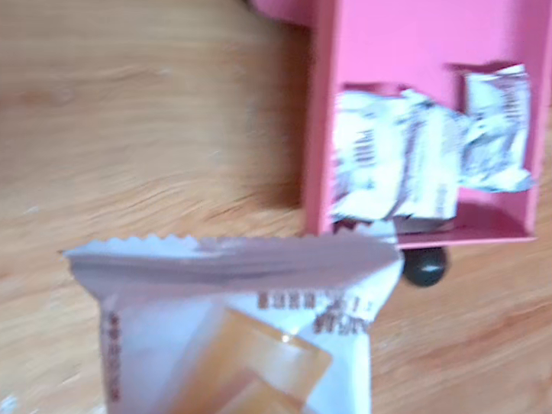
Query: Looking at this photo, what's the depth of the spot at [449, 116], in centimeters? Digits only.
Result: 32.2
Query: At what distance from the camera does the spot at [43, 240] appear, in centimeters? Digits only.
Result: 23.5
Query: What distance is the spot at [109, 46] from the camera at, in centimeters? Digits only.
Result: 27.4
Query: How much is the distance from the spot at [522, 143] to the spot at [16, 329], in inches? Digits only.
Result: 11.9
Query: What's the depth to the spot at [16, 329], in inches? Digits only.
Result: 8.7
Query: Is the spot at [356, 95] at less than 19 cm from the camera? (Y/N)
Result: N
